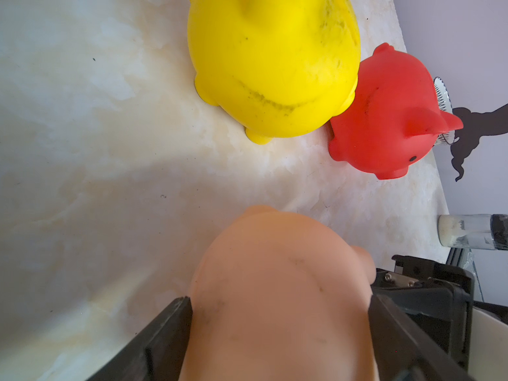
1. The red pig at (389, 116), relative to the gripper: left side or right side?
Should be right.
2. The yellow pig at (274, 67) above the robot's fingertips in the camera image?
Yes.
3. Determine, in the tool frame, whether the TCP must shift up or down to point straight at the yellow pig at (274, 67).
You'd move up.
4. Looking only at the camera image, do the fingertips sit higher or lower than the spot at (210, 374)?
In the camera image, the fingertips appear higher than the spot at (210, 374).
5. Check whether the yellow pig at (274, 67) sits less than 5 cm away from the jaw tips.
no
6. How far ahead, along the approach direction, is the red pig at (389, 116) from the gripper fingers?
Approximately 6 in.
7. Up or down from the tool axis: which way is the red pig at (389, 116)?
Go up.
